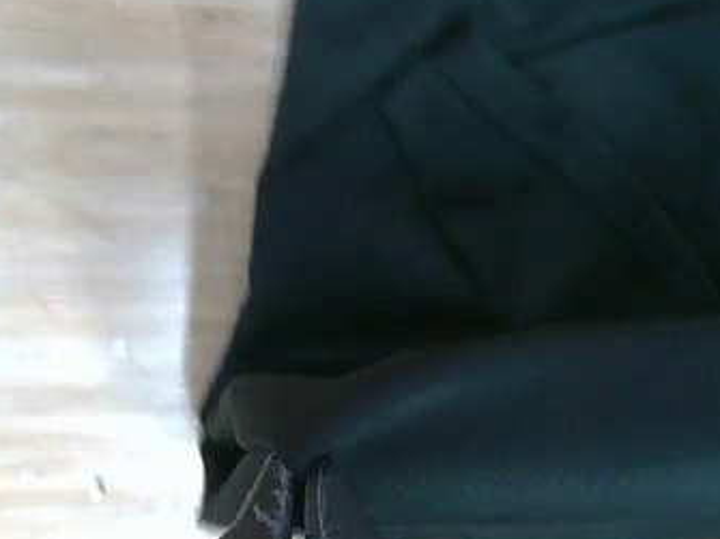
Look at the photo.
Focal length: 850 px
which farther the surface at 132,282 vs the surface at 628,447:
the surface at 132,282
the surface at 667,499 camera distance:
0.193 m
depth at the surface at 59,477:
0.279 m
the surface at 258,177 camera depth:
0.263 m
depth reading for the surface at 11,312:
0.260 m
